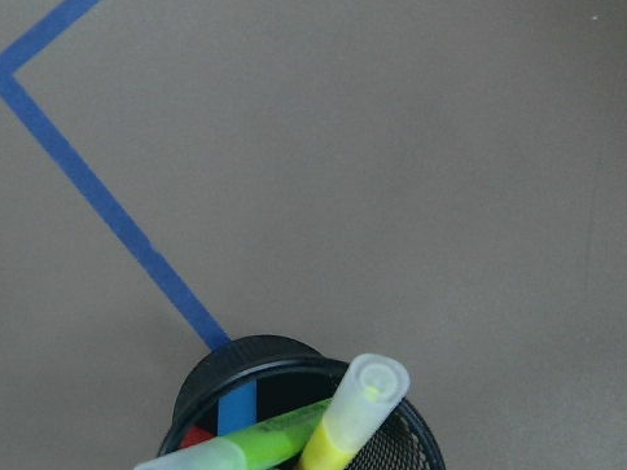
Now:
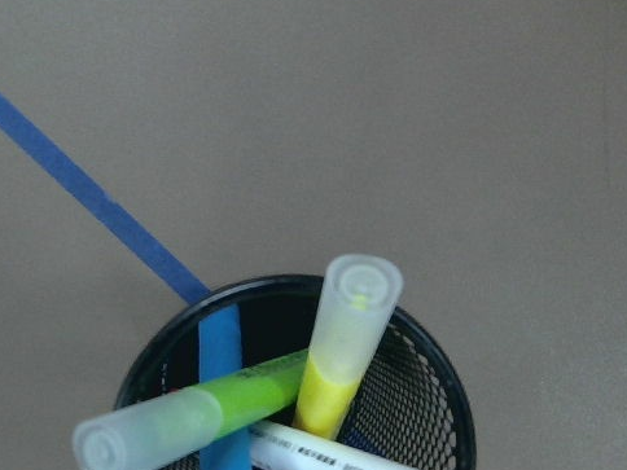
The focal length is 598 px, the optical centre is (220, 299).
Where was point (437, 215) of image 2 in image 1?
[436, 298]
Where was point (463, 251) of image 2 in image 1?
[455, 332]
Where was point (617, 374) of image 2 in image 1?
[575, 455]
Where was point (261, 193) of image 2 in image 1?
[286, 260]
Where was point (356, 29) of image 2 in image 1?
[387, 129]
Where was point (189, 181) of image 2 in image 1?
[226, 242]
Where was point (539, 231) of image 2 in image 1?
[523, 322]
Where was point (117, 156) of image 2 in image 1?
[165, 212]
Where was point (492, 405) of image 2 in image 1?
[464, 469]
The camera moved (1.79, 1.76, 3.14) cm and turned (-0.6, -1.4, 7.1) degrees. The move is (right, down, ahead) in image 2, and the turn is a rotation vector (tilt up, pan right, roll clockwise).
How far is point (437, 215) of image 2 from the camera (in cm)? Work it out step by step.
Same point in image 1: (436, 298)
Lens distortion: small
Without the rotation = (436, 298) rotated by (0.6, 1.4, -7.1) degrees = (451, 264)
Parallax in y = 264 - 215 = 49 px
Pixels from centre = 264 - 299 = -35 px
Depth = (focal length × move down - pixels from centre × move ahead) / parallax = (598 × 1.76 - (-35) × 3.14) / 49 = (1052.48 - (-109.9)) / 49 = 1162.38 / 49 = 23.7 cm
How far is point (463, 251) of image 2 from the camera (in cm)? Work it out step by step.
Same point in image 1: (455, 332)
Lens distortion: small
Without the rotation = (455, 332) rotated by (0.6, 1.4, -7.1) degrees = (474, 296)
Parallax in y = 296 - 251 = 45 px
Pixels from centre = 296 - 299 = -3 px
Depth = (focal length × move down - pixels from centre × move ahead) / parallax = (598 × 1.76 - (-3) × 3.14) / 45 = (1052.48 - (-9.42)) / 45 = 1061.9 / 45 = 23.6 cm
